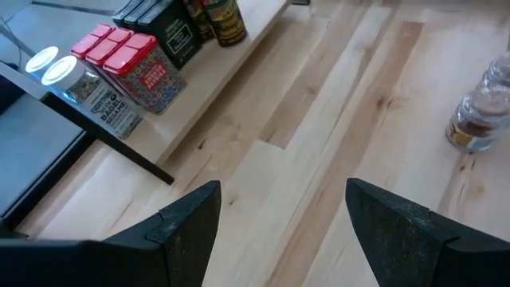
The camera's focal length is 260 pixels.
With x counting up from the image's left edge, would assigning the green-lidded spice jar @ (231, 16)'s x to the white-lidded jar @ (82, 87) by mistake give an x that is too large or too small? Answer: Too large.
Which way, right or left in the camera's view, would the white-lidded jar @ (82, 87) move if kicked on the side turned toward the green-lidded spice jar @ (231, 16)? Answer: Left.
